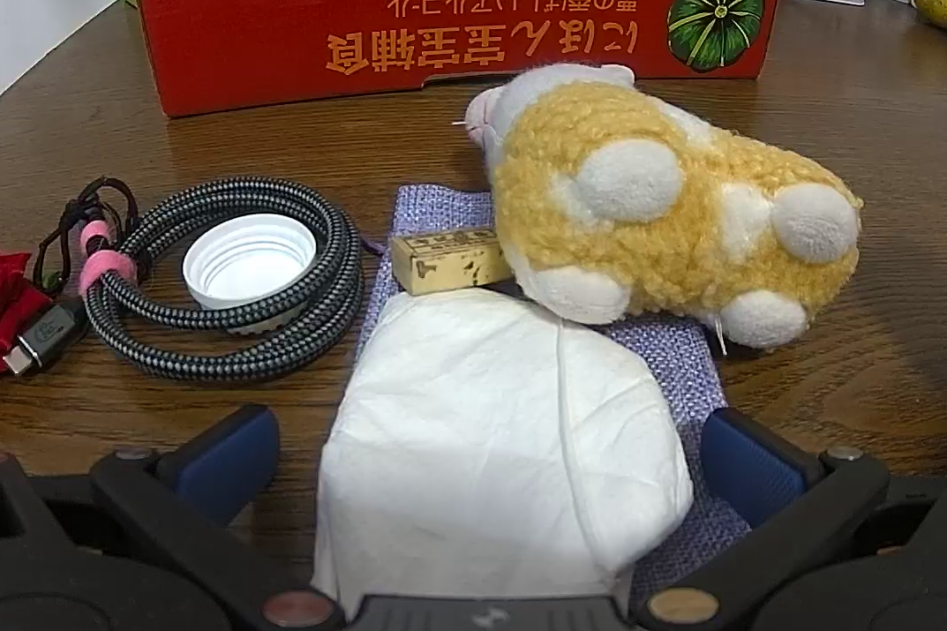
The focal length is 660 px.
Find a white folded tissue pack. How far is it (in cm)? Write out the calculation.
Location: (506, 444)
Endpoints: (320, 460), (675, 428)
Apparent span = sqrt((675 - 320)^2 + (460 - 428)^2) = 356 px
True span ≈ 7.5 cm
Depth = focal length * true span / apparent span = 660 * 7.5 / 356 = 13.9 cm
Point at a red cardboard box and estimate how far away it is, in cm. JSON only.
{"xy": [462, 38], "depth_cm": 30.0}
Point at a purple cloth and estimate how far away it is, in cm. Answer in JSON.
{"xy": [673, 373], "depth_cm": 15.9}
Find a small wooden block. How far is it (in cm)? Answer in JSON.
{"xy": [448, 263], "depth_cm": 17.6}
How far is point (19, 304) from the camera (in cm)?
16.8
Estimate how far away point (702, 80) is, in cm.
34.0
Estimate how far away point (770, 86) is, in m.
0.341
